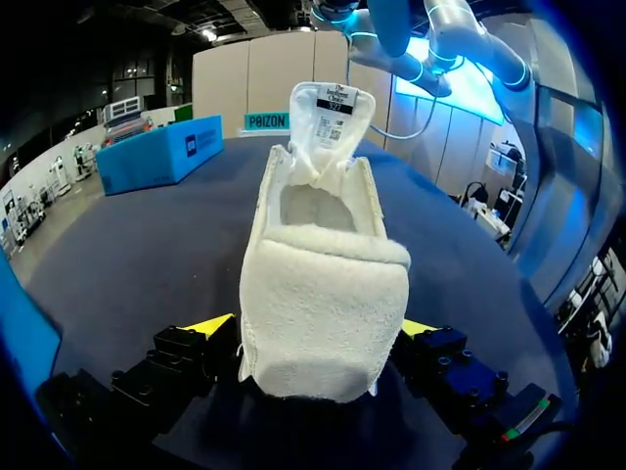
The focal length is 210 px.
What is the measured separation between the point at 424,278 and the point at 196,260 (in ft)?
0.836

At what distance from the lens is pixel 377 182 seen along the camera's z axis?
430mm

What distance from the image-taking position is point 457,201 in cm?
208.6

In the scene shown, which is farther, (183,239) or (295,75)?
(295,75)

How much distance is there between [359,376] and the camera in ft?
0.201

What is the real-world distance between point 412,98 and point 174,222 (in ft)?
7.570

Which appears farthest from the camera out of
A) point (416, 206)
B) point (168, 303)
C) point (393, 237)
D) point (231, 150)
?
point (231, 150)

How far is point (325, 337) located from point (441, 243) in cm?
26.8

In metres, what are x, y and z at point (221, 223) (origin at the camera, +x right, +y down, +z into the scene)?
(-0.125, -0.022, 0.268)

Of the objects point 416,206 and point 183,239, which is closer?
point 183,239

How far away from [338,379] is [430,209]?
372 mm

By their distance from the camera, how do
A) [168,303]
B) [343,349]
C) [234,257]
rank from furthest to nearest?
[234,257]
[168,303]
[343,349]

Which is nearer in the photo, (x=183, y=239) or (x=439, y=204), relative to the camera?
(x=183, y=239)

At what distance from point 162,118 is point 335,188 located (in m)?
6.864

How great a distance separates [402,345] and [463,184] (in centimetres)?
290.6

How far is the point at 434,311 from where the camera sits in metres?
0.164

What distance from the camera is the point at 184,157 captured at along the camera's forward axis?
0.413 metres

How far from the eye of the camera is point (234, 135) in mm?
2210

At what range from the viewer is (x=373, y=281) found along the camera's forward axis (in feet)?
0.186

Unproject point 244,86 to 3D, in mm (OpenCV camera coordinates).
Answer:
(-787, -1790, 1835)

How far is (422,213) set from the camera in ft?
1.063

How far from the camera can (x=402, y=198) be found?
14.57 inches

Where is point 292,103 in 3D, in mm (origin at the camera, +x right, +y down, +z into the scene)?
(-16, -121, 154)
